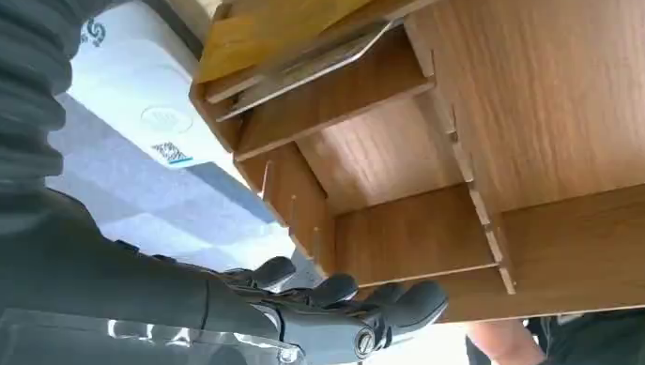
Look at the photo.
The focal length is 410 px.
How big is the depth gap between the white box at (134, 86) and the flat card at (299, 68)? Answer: Roughly 7.5 centimeters farther from the camera.
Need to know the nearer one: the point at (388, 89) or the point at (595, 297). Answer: Going with the point at (388, 89).
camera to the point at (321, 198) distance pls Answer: It's 25.7 centimeters away.
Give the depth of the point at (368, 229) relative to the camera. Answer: 25.1 centimeters.
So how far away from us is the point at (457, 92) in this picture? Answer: It's roughly 19.0 centimeters from the lens.
